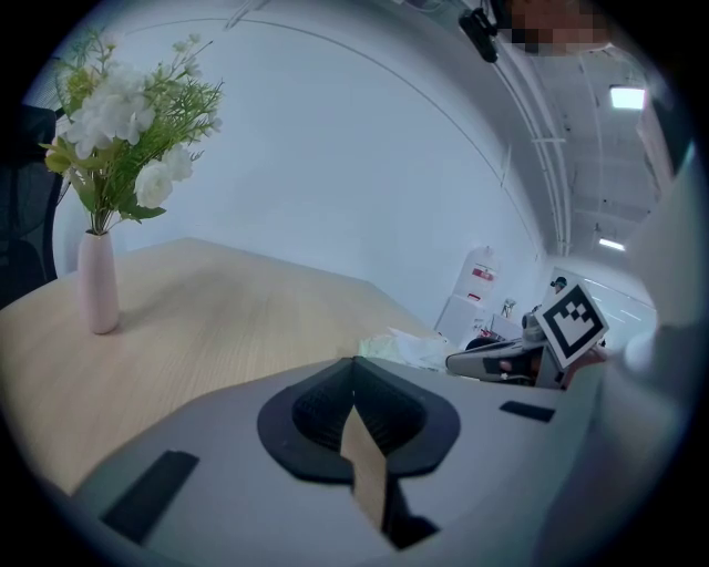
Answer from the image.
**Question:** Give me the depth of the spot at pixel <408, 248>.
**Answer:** about 1022 millimetres

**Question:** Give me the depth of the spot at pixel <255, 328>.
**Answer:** about 250 millimetres

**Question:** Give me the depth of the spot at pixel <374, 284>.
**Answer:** about 1011 millimetres

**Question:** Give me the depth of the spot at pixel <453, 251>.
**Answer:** about 1191 millimetres

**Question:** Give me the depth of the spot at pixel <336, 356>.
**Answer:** about 264 millimetres

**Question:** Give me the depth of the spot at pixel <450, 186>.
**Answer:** about 1000 millimetres

